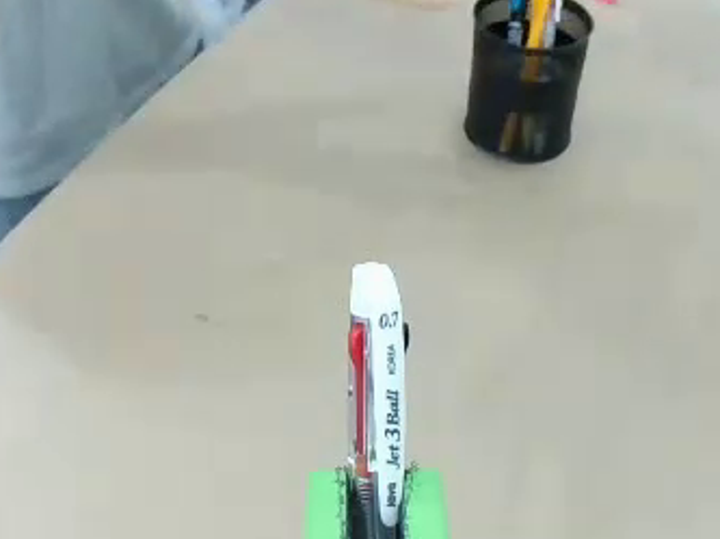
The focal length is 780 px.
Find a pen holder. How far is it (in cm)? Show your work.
Pixel: (522, 91)
Endpoints: (472, 67), (579, 86)
Apparent size = √((579 − 472)² + (86 − 67)²) = 109 px
True size ≈ 7.5 cm
Distance from the camera = focal length × true size / apparent size = 780 × 7.5 / 109 = 53.7 cm
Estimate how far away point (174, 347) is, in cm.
45.4
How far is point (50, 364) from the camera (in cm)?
44.8
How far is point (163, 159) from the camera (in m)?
0.55
